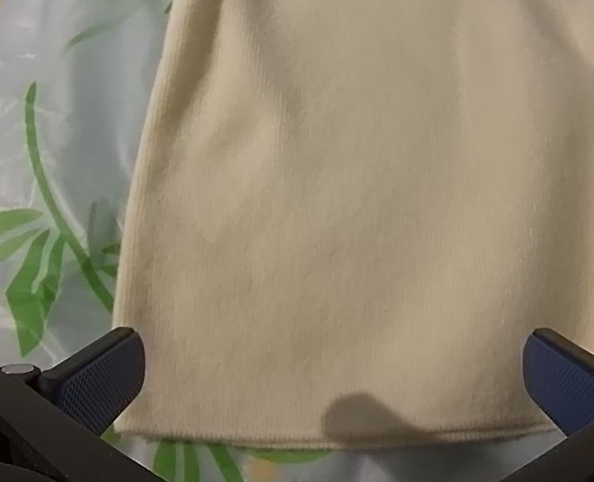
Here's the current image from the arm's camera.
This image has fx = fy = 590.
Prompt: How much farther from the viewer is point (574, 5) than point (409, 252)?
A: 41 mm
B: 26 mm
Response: A

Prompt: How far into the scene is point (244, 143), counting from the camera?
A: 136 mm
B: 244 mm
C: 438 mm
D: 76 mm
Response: B

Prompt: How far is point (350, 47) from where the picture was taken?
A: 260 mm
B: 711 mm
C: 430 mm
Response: A

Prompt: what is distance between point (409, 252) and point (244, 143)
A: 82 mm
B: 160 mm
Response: A

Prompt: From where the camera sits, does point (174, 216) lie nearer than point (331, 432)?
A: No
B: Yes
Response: A

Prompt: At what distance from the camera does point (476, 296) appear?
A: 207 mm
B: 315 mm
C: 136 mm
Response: A

